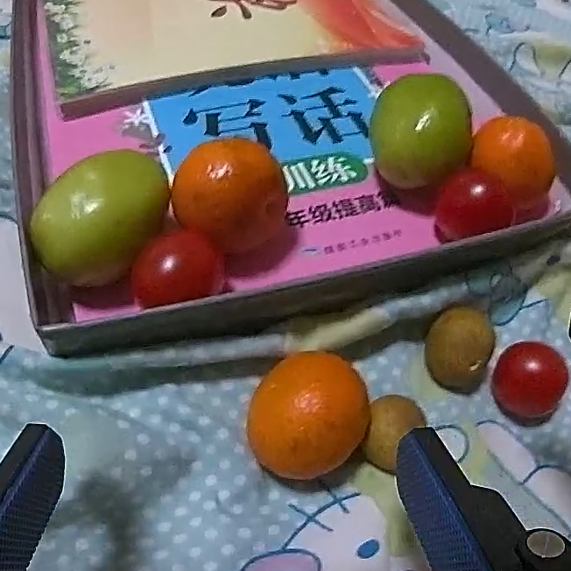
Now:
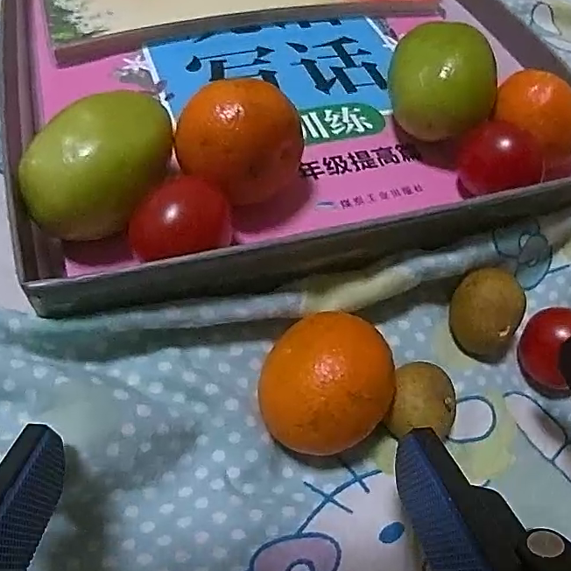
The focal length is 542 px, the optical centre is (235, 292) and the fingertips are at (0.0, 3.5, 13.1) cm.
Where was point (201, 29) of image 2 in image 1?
[198, 82]
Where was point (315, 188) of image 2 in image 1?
[301, 236]
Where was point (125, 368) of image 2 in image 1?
[127, 401]
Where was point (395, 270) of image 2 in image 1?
[372, 311]
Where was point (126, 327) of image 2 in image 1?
[127, 365]
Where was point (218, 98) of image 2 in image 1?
[209, 158]
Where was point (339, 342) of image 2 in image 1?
[317, 378]
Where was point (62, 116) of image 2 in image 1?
[69, 175]
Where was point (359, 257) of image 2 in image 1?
[339, 301]
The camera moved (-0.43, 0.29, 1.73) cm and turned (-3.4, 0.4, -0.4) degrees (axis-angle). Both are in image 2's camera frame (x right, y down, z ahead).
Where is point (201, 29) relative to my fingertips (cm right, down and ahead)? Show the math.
Same point in image 1: (198, 82)
Lens distortion: too large to triangulate
Estimated depth ≈ 22.3 cm
Right of the camera ≈ -1.5 cm
Down from the camera ≈ -11.9 cm
From the fingertips = (right, down, depth) − fingertips = (-1.5, -11.9, 22.3) − (0.0, 3.5, 13.1) = (-1.5, -15.4, 9.2) cm
Between the fingers? no
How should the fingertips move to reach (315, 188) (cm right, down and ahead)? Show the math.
Same point in image 1: (301, 236)
Lens distortion: too large to triangulate
Estimated depth ≈ 18.2 cm
Right of the camera = (x − centre x) × depth ÷ focal length = (315 − 235) × 18.2 ÷ 542 = 2.7 cm
Down from the camera = (y − centre y) × depth ÷ focal length = (188 − 292) × 18.2 ÷ 542 = -3.5 cm
From the fingertips = (right, down, depth) − fingertips = (2.7, -3.5, 18.2) − (0.0, 3.5, 13.1) = (2.7, -7.0, 5.1) cm
Between the fingers? no
